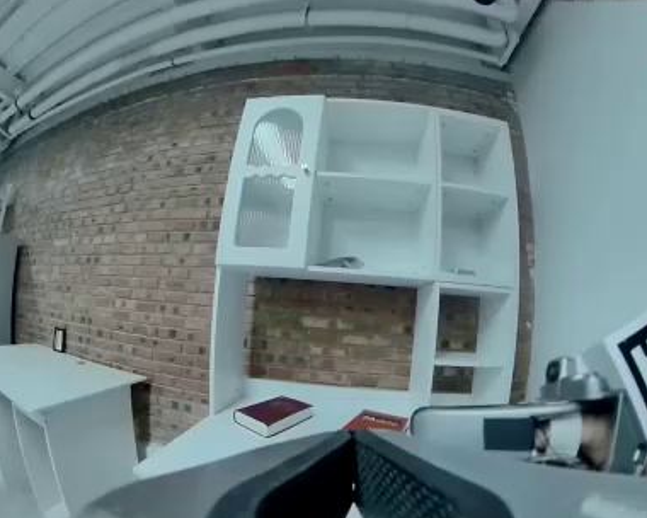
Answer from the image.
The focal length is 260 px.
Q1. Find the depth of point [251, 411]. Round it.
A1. Roughly 72 cm.

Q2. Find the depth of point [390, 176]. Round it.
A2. Roughly 84 cm.

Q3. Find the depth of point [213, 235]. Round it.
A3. Roughly 119 cm.

